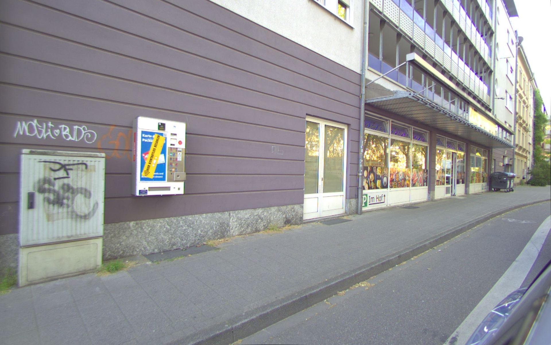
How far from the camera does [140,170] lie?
3.80 metres

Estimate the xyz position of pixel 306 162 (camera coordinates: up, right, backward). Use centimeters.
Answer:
(15, 85, -688)

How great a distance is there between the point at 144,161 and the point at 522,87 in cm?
4076

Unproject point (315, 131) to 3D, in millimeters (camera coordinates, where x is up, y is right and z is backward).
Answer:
(885, 1069, -7012)

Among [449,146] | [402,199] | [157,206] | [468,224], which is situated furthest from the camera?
[449,146]

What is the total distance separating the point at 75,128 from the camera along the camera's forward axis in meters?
3.53

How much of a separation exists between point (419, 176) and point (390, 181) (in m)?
2.66

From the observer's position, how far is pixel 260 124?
5.59 m

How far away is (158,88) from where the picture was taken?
4221 mm

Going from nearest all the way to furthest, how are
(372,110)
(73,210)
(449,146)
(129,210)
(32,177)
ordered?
(32,177) < (73,210) < (129,210) < (372,110) < (449,146)

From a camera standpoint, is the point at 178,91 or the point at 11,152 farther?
the point at 178,91

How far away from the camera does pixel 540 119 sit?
43.8 meters

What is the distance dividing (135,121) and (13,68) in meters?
1.32

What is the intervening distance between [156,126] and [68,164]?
1.14 m

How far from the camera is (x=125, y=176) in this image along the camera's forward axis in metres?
3.93

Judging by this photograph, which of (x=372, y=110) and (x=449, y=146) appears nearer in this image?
(x=372, y=110)

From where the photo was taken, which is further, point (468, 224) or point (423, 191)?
point (423, 191)

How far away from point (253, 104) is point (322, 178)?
2.78 m

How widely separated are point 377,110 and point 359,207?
3.05 metres

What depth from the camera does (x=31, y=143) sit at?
10.6ft

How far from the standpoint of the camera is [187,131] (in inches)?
179

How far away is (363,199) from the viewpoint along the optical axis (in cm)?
848

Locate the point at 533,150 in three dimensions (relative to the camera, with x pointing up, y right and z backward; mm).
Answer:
(2715, 38772, -42147)
